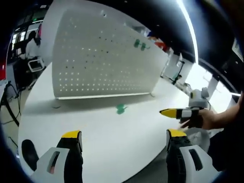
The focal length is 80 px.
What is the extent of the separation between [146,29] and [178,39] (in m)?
1.790

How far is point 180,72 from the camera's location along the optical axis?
4220 millimetres

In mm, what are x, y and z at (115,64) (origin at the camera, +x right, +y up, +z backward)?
(-37, 130, -355)

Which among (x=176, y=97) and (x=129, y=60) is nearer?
(x=129, y=60)

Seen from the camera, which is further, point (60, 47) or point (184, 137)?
point (60, 47)

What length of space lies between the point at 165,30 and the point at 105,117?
3957mm

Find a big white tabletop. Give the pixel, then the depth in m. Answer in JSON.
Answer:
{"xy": [114, 141], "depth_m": 0.241}

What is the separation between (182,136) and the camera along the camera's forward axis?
0.073 m

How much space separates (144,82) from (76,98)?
449mm

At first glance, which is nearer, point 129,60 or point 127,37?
point 127,37

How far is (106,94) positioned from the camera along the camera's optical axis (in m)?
0.435

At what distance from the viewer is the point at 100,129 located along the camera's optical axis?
0.857 feet

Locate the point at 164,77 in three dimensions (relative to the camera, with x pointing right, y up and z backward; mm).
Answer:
(1186, 445, -2098)

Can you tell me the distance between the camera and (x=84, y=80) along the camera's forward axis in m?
0.316

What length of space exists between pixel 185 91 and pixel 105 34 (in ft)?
12.098

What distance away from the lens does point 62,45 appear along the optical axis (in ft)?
0.589

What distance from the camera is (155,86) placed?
3.144 feet

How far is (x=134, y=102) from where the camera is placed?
1.637 ft
